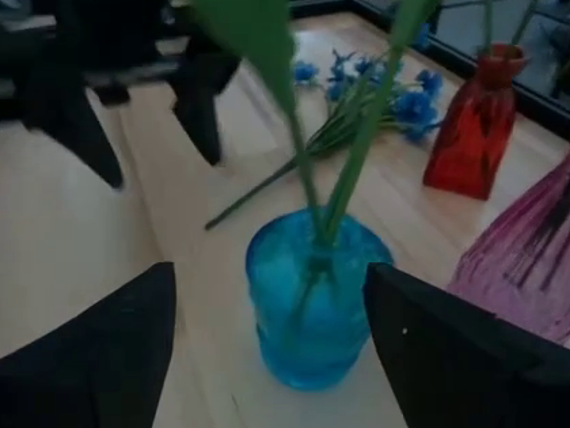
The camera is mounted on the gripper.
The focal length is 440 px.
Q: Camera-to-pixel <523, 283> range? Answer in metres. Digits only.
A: 0.245
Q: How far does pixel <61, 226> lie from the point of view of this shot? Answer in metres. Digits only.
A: 0.323
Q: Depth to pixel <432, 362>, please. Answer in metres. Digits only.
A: 0.081
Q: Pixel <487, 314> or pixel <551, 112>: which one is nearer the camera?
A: pixel <487, 314>
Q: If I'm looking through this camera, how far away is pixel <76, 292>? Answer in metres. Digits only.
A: 0.279
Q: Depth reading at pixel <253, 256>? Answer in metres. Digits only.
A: 0.205
